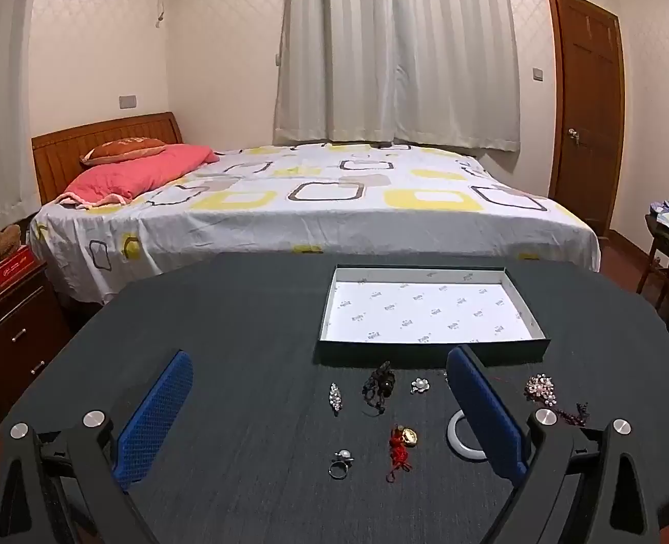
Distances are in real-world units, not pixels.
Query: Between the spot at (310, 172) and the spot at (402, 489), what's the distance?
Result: The actual distance between the spot at (310, 172) and the spot at (402, 489) is close to 1.145 m.
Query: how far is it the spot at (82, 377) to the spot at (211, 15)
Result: The distance separating the spot at (82, 377) and the spot at (211, 15) is roughly 2.457 m.
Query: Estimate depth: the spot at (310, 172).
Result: The photo places the spot at (310, 172) at a depth of 1.205 m.
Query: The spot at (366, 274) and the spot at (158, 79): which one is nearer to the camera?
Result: Out of the spot at (366, 274) and the spot at (158, 79), closest to the camera is the spot at (366, 274).
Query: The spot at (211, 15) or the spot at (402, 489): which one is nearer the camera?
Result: Weighing the spot at (211, 15) against the spot at (402, 489) for camera distance, the nearer is the spot at (402, 489).
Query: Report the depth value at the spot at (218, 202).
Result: The camera sees the spot at (218, 202) at a depth of 0.876 m.
